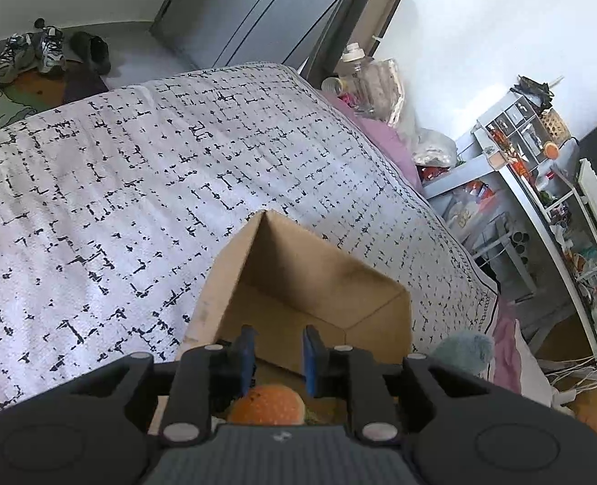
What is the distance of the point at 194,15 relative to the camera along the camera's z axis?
122.7cm

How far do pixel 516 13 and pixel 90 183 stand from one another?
50.68 inches

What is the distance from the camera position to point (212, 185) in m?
0.371

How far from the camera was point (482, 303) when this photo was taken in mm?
685

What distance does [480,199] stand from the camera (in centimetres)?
101.8

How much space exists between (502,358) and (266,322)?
59.4cm

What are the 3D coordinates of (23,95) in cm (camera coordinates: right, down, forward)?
(-84.6, -47.1, 71.6)

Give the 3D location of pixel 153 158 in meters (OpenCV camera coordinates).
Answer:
(-0.158, -0.094, 0.341)

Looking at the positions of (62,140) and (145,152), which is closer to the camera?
(62,140)

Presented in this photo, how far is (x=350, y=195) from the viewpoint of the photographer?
1.837 feet

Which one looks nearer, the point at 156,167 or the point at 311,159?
the point at 156,167

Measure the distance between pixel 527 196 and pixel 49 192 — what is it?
912 millimetres

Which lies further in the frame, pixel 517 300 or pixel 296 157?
pixel 517 300

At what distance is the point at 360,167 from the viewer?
2.048ft

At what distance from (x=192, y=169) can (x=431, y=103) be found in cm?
101.1

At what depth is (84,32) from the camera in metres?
0.936

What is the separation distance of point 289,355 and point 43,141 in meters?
0.316

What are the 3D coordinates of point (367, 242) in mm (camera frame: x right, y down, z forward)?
(105, -1, 506)

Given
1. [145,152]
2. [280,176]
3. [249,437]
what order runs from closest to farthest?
[249,437] → [145,152] → [280,176]

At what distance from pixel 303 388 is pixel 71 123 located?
35.1 centimetres

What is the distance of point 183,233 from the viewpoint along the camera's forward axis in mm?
315

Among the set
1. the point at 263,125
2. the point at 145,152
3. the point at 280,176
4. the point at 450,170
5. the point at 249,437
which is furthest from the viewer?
the point at 450,170

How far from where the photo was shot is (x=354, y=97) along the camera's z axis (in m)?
0.923
